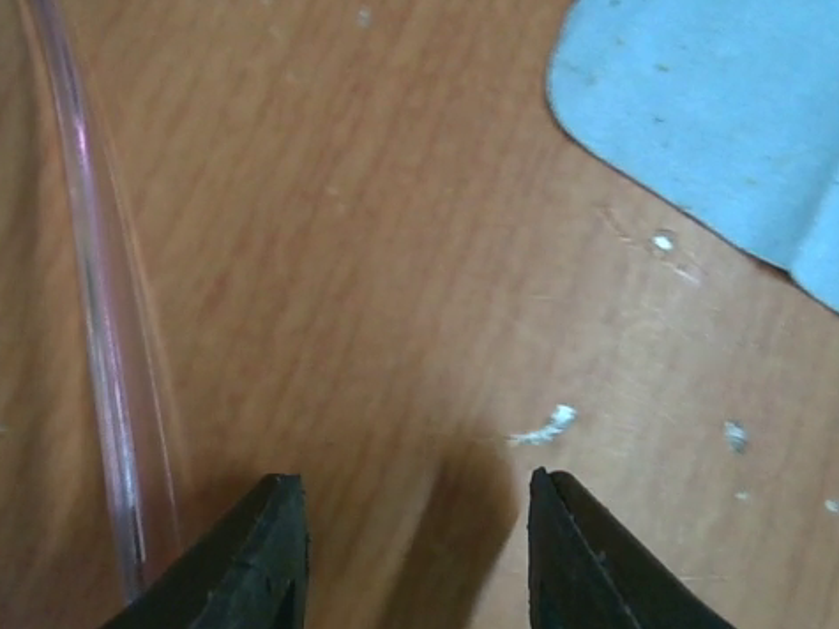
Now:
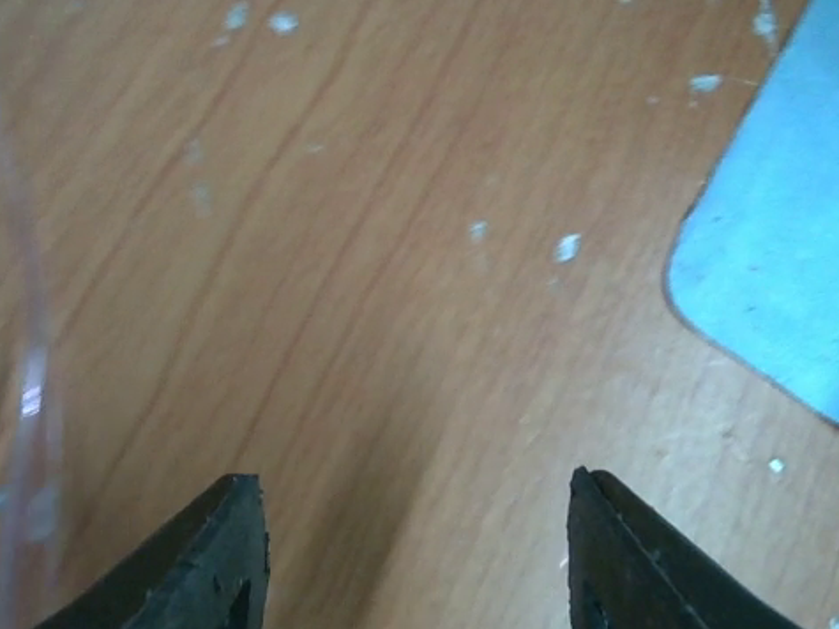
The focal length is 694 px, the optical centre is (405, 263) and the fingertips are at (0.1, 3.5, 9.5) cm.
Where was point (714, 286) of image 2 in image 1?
[611, 92]
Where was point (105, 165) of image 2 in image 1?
out of view
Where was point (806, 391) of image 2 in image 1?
[727, 223]
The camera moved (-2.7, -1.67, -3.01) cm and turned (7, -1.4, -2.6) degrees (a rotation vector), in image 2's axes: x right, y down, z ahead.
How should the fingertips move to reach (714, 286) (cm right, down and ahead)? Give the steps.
Match in image 1: (611, 92)
Lens distortion: small
With the camera's turn undone = (611, 92) rotated by (-7, 1.4, 2.6) degrees = (631, 188)
Disparity in y = 188 − 286 = -98 px
Pixels from centre = 188 − 263 = -75 px
Depth = (focal length × move down − pixels from centre × move ahead) ÷ disparity = (694 × (-1.67) − (-75) × (-3.01)) ÷ (-98) = (-1158.98 − 225.75) ÷ (-98) = -1384.73 ÷ (-98) = 14.1 cm
Right of the camera = (x − centre x) × depth ÷ focal length = (714 − 405) × 14.1 ÷ 694 = 6.3 cm
Down from the camera = (y − centre y) × depth ÷ focal length = (286 − 263) × 14.1 ÷ 694 = 0.5 cm
Offset = (right, down, depth) − fingertips = (6.3, 0.5, 14.1) − (0.1, 3.5, 9.5) = (6.2, -3.0, 4.6) cm
Would closing now pinch that exact spot? no
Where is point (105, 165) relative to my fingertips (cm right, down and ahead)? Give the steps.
Match in image 1: out of view, so can't triangulate
Estimated depth ≈ 12.6 cm
Right of the camera = (x − centre x) × depth ÷ focal length = (105 − 405) × 12.6 ÷ 694 = -5.4 cm
Down from the camera = (y − centre y) × depth ÷ focal length = (165 − 263) × 12.6 ÷ 694 = -1.8 cm
Offset = (right, down, depth) − fingertips = (-5.4, -1.8, 12.6) − (0.1, 3.5, 9.5) = (-5.5, -5.3, 3.1) cm
Would closing now pinch that exact spot? no
